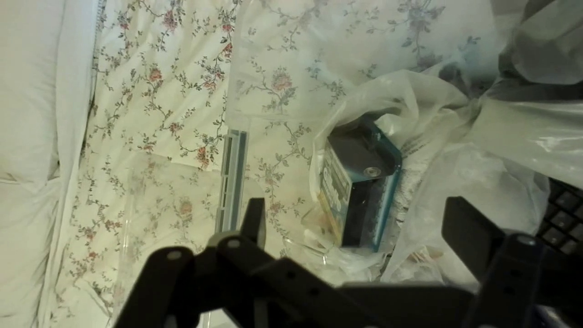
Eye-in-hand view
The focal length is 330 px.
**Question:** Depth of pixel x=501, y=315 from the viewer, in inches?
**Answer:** It's about 2.9 inches away.

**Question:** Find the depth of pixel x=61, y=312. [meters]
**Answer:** Roughly 0.980 meters.

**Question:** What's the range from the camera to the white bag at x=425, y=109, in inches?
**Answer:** That's 11.9 inches.

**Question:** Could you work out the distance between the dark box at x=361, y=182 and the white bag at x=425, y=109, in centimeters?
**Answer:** I'd say 9.1 centimeters.

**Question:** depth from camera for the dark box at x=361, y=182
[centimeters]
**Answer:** Somewhere near 28.5 centimeters.

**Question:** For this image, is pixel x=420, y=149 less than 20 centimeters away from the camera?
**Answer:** No.

